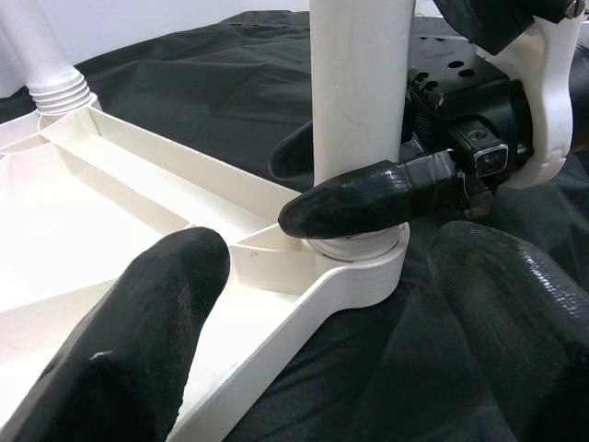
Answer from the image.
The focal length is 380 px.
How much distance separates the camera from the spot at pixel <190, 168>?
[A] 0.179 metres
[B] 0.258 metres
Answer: [B]
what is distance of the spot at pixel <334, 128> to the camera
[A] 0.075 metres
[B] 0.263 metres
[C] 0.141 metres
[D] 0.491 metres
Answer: [C]
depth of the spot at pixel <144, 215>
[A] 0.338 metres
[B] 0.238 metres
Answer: [B]
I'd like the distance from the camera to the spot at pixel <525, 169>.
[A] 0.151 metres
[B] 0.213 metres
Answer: [A]
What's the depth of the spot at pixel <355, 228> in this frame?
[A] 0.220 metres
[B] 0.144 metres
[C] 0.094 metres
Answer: [B]
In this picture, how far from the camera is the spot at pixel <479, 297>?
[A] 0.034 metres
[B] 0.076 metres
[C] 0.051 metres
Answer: [B]
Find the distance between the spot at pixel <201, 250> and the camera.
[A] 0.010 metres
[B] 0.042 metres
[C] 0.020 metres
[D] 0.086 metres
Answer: [D]
